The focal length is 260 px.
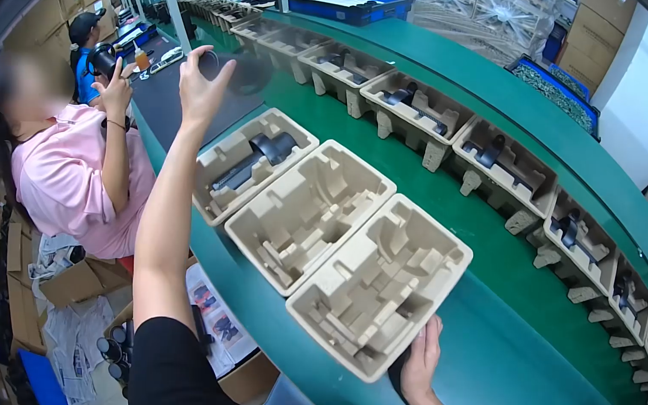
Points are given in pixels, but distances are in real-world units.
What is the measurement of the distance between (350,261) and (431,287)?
0.111 m

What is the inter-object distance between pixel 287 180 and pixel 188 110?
0.591 ft

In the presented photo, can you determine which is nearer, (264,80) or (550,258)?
(550,258)

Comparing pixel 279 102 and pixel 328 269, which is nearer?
pixel 328 269

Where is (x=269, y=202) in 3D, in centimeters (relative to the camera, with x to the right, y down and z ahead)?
(-8.0, 0.0, 38.0)

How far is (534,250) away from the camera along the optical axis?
410 millimetres

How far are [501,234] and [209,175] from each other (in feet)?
1.972

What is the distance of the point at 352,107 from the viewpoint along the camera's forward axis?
594 mm

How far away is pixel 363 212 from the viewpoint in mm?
358

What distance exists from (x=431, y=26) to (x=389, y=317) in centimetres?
198.5

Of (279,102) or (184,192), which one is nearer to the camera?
(184,192)

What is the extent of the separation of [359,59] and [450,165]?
1.167ft

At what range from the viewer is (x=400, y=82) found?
55.9 centimetres

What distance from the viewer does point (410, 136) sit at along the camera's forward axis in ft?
1.780

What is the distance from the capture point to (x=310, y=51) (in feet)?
2.036

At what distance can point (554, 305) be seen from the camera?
1.159 ft

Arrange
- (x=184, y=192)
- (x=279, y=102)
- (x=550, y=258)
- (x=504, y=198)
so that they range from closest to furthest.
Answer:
(x=184, y=192) → (x=550, y=258) → (x=504, y=198) → (x=279, y=102)

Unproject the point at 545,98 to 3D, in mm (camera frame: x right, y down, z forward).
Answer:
(797, -387, 646)

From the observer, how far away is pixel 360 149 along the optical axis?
591 millimetres

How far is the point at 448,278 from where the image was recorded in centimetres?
30.1

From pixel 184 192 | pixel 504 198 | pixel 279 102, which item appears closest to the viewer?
pixel 184 192

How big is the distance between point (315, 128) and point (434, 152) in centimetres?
31.0

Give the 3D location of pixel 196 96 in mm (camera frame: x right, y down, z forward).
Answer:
(-177, -143, 308)
